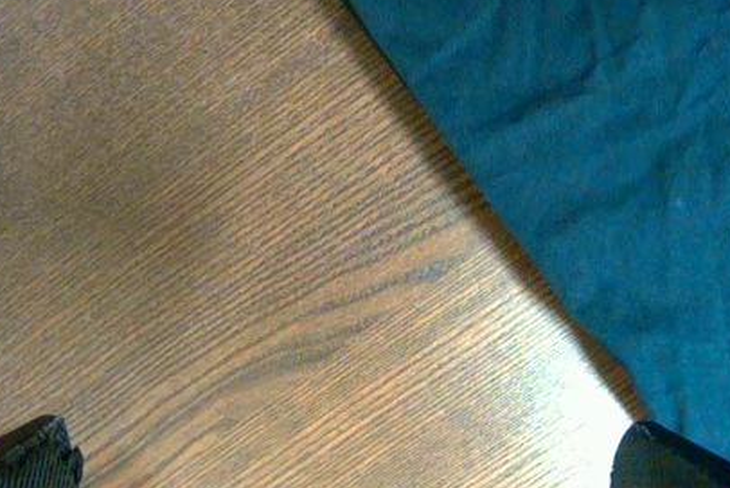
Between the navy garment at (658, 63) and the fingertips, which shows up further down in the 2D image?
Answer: The fingertips
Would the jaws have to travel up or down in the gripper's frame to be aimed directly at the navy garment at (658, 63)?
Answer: up
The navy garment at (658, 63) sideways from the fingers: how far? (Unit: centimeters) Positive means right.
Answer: 10.0
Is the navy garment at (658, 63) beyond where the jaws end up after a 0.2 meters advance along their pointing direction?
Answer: No
